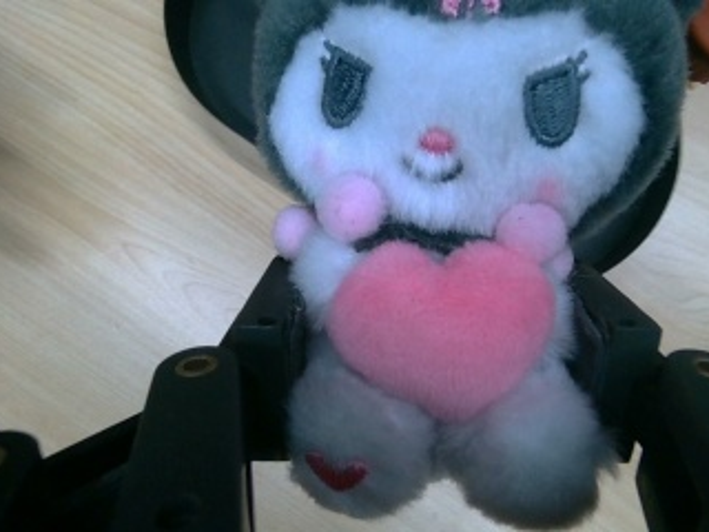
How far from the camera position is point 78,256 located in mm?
305

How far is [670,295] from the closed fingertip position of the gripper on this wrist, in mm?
221

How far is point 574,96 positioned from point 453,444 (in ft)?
0.190

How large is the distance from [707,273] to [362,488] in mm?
271

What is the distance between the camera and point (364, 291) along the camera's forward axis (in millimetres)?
77

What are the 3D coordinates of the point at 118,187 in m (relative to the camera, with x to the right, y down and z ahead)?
(-0.144, -0.048, 0.302)

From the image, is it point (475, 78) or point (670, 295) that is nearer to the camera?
point (475, 78)

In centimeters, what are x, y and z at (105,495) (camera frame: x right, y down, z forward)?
(-3.3, 3.0, 6.5)

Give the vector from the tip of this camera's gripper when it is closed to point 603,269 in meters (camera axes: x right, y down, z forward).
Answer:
(0.113, -0.007, 0.129)

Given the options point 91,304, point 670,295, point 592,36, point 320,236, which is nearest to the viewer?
point 592,36

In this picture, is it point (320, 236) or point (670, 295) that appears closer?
point (320, 236)

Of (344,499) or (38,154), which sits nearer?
(344,499)

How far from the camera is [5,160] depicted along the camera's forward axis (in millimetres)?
312

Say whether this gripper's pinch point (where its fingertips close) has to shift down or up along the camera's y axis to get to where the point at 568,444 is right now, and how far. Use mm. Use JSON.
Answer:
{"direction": "down", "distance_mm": 19}

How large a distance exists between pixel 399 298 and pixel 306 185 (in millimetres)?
28

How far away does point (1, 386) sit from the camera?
0.309 meters

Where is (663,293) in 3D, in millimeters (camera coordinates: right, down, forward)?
(175, 16, 261)

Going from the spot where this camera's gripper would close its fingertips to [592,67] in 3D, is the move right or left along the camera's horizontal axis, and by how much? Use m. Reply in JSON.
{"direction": "right", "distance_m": 0.020}

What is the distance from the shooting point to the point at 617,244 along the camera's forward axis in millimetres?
247

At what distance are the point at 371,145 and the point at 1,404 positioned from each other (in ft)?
1.098

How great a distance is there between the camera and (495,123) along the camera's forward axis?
0.074 m

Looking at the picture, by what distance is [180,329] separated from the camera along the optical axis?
0.295 m

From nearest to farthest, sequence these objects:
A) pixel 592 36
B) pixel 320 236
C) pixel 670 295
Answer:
pixel 592 36
pixel 320 236
pixel 670 295

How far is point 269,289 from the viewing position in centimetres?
9.3

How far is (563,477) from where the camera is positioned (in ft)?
0.227

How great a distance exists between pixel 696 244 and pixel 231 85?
11.24 inches
